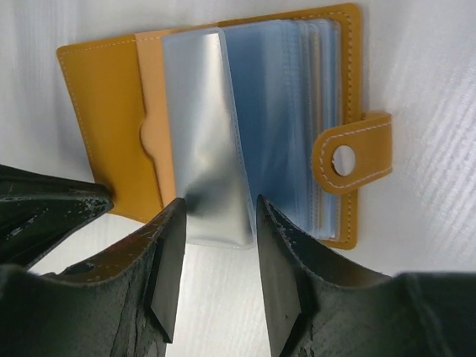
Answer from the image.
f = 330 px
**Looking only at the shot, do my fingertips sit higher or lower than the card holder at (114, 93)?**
Lower

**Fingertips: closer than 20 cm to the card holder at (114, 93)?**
Yes

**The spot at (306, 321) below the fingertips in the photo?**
Yes

